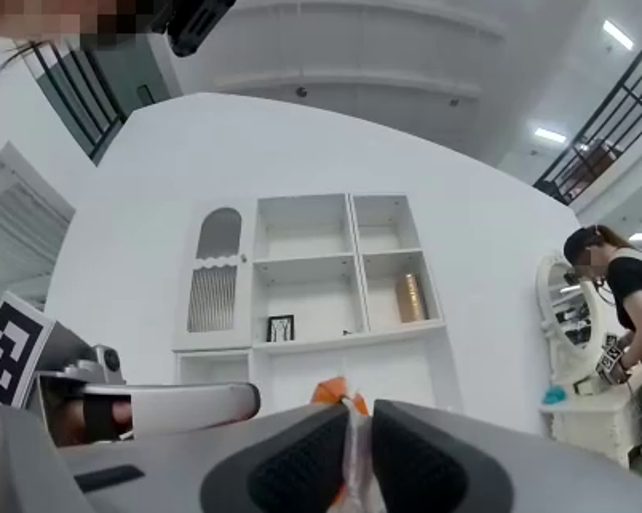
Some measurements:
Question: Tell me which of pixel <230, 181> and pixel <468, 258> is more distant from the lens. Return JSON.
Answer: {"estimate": "pixel <230, 181>"}

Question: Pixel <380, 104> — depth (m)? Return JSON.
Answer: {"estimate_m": 4.16}

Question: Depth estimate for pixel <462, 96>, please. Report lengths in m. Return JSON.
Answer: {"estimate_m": 3.79}

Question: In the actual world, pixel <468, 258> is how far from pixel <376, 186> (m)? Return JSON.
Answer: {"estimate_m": 0.68}

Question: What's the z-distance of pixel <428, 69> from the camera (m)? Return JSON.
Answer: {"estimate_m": 3.50}

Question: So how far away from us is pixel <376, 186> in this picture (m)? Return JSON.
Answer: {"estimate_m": 1.38}

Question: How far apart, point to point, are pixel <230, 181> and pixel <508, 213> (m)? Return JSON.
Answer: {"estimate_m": 1.78}

